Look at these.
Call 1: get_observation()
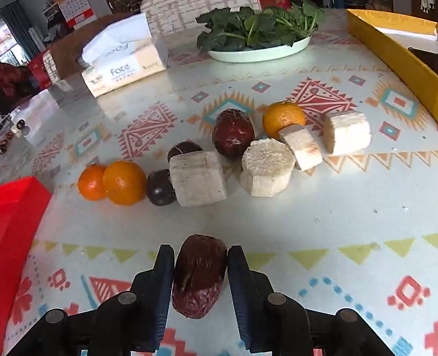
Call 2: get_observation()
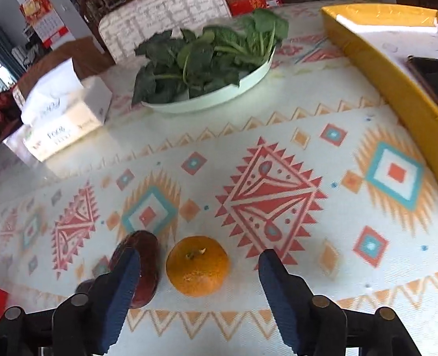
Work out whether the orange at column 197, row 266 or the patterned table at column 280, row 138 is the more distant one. the patterned table
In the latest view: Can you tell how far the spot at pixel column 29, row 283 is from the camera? 173mm
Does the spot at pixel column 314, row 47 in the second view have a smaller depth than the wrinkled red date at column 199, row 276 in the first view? nope
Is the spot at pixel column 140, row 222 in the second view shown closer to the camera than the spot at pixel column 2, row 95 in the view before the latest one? yep
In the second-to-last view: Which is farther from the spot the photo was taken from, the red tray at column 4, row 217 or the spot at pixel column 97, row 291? the red tray at column 4, row 217
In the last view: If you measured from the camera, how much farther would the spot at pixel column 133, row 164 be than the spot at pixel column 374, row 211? 100mm
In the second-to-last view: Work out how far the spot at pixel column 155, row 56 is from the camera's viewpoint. 333mm
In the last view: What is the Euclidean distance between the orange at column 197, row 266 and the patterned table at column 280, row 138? 117mm
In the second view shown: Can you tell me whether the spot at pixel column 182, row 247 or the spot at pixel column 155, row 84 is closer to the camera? the spot at pixel column 182, row 247
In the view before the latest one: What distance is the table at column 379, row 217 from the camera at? 127mm
